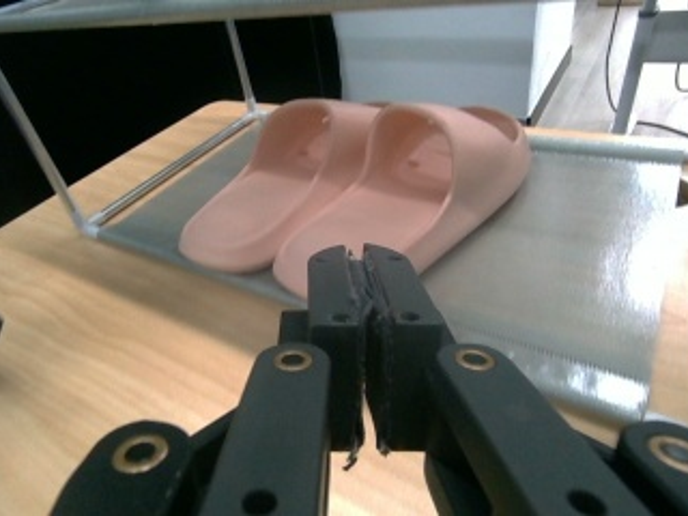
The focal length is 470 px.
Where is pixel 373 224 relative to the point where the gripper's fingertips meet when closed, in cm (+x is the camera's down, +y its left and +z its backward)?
(-2.9, -1.7, -20.8)

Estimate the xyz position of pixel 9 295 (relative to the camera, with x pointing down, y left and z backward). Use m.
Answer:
(0.032, 0.281, -0.373)

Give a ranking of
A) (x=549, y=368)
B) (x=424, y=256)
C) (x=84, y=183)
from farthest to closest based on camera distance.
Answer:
(x=84, y=183) > (x=424, y=256) > (x=549, y=368)

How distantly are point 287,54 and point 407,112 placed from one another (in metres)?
1.237

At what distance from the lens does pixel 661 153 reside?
383 mm

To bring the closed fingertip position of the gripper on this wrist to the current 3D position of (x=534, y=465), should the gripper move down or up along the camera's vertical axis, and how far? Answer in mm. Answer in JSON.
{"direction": "down", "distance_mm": 16}

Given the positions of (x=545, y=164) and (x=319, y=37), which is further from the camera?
(x=319, y=37)

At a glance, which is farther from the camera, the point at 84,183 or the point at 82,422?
the point at 84,183

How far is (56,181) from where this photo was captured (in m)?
0.396

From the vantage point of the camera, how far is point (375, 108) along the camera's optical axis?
1.269ft

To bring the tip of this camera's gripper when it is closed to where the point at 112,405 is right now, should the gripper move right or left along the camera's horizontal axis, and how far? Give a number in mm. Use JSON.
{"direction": "left", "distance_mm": 141}

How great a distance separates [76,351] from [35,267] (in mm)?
138

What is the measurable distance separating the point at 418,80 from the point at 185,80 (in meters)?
0.901

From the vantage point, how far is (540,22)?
5.091 ft

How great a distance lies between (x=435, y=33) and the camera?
1649 millimetres

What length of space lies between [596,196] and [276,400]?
360 mm

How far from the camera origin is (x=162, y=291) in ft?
1.143

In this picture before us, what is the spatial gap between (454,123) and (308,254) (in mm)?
135

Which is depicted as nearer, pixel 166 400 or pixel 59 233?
pixel 166 400

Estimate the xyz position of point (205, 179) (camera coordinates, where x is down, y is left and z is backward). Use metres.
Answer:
(-0.081, 0.143, -0.472)

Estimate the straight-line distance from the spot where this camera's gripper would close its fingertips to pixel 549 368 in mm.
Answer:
180

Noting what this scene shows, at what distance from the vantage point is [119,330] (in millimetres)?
323

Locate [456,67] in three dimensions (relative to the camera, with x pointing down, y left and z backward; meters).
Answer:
(-0.678, -0.399, -1.686)

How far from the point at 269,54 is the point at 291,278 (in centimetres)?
129.7

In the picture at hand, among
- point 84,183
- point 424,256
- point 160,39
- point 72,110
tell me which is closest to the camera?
point 424,256

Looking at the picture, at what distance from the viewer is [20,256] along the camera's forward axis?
41.6 centimetres

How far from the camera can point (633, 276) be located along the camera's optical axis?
0.963ft
